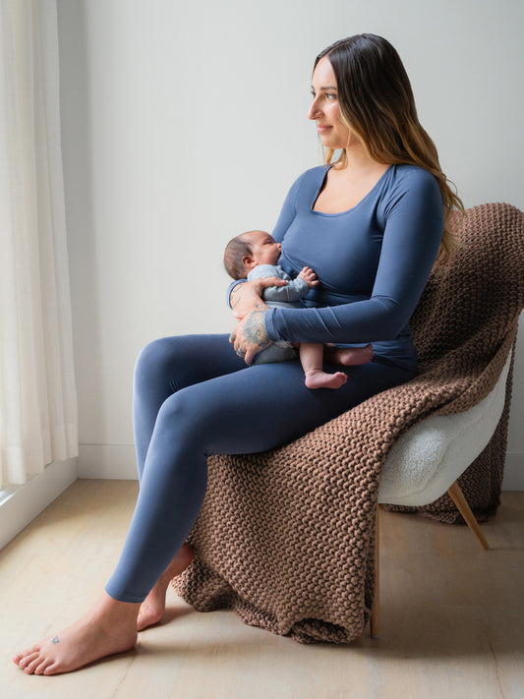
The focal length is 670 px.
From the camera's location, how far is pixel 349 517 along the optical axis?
4.10ft

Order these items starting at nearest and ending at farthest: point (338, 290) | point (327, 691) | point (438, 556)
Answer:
point (327, 691)
point (338, 290)
point (438, 556)

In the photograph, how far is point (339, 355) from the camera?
1408 millimetres

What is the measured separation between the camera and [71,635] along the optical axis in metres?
1.29

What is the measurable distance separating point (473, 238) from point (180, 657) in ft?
3.90

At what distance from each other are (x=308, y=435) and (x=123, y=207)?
3.75ft

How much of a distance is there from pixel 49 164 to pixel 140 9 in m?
0.55

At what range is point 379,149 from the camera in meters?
1.48

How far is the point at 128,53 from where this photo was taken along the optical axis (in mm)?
2062

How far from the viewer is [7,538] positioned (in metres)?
1.80

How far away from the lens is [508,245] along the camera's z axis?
1638mm

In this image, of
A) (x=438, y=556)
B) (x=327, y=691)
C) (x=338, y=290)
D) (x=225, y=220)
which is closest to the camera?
(x=327, y=691)

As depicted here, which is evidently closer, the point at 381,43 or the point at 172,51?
the point at 381,43

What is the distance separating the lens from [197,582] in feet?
5.05

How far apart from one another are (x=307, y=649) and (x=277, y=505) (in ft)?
0.99

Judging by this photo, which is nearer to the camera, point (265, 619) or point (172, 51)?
point (265, 619)

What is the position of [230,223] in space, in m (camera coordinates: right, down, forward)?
(-0.10, -0.40, 2.13)

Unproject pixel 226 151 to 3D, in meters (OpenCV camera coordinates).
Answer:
(-0.11, -0.61, 2.09)

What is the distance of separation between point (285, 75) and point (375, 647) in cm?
158

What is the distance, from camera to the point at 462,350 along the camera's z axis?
4.96ft

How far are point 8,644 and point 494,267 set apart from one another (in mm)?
1366

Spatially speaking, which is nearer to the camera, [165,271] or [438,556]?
[438,556]

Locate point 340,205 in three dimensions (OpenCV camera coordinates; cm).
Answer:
(18, -32, 152)
